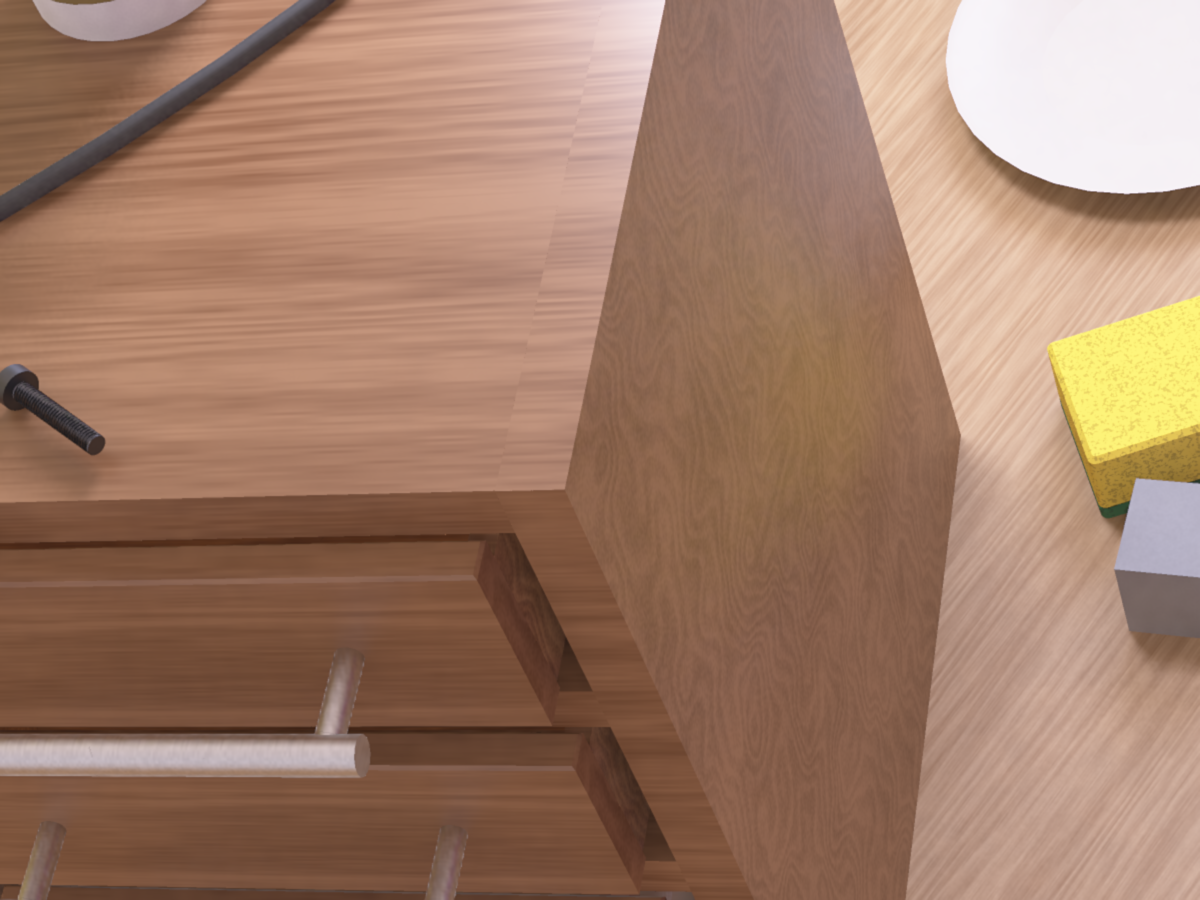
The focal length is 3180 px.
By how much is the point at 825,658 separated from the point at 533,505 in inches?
10.17

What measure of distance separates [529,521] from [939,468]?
1.420 feet

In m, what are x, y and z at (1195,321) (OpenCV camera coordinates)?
(0.221, -0.048, 1.181)

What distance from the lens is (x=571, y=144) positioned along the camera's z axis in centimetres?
83.3

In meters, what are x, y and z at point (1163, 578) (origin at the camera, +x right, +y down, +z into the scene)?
(0.198, 0.045, 1.118)

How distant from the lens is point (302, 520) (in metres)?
0.794

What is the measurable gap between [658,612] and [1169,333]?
16.03 inches

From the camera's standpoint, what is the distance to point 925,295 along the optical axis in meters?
1.272

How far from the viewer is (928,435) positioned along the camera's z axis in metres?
1.168

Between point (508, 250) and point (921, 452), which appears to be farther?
point (921, 452)

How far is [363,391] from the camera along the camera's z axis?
80.0cm

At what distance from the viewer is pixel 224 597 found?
807mm

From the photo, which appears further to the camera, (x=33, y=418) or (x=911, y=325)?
(x=911, y=325)

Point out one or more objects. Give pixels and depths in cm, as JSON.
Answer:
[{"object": "bolt", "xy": [45, 408], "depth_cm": 81.5}]

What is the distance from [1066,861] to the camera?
1.102m

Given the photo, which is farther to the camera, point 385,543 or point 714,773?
point 714,773

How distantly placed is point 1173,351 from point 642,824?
360 mm

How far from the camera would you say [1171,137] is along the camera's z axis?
4.209 ft
